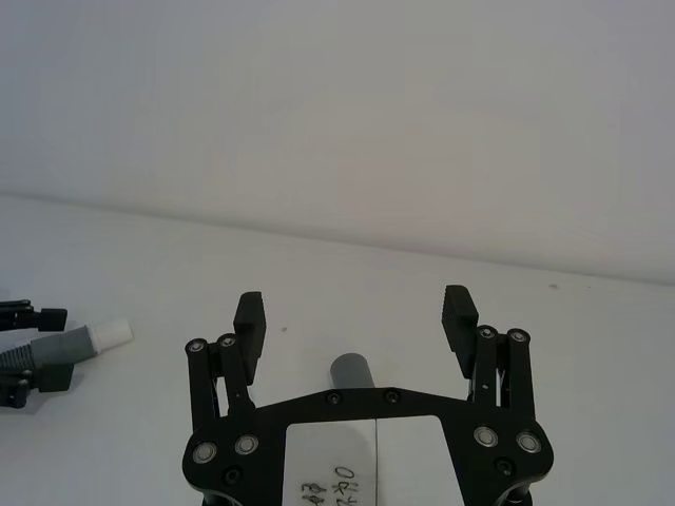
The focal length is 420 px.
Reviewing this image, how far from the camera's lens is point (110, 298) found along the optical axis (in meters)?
0.366

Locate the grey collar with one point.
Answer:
(353, 371)

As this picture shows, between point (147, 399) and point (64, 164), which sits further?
point (64, 164)

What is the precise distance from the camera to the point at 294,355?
0.313m

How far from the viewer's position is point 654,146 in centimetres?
33.6

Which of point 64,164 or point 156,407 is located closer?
point 156,407

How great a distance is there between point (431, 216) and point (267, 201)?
6.96 inches

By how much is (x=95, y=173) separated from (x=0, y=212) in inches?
4.69

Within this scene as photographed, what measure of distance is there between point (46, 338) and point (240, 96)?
26.2 centimetres

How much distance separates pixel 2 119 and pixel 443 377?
0.551 m

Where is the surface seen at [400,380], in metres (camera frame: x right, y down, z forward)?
(0.043, 0.089, 0.290)

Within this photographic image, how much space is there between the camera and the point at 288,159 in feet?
1.378

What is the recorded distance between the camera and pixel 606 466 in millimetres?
236

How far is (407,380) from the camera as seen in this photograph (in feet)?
0.952

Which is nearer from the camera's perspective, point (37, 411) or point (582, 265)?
point (37, 411)

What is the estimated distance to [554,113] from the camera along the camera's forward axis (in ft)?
1.111

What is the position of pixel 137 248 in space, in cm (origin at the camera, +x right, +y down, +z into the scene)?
(-21.2, -0.5, 43.4)

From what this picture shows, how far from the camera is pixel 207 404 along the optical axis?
0.413ft
